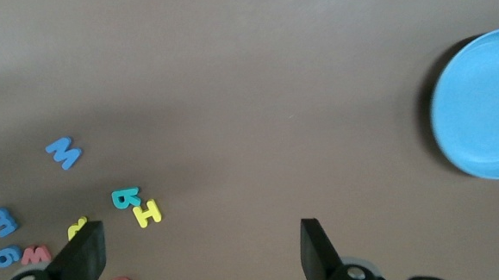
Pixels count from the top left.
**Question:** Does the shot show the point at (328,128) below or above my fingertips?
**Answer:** The point at (328,128) appears above the fingertips in the shot.

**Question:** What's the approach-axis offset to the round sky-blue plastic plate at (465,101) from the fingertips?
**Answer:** Looks like 11.1 in.

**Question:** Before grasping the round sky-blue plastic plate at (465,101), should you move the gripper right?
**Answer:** Yep.

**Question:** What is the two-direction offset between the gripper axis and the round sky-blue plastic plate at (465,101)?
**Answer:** Shift 13.2 in to the right and 1.2 in up.

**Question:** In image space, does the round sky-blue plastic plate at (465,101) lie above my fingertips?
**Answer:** Yep.

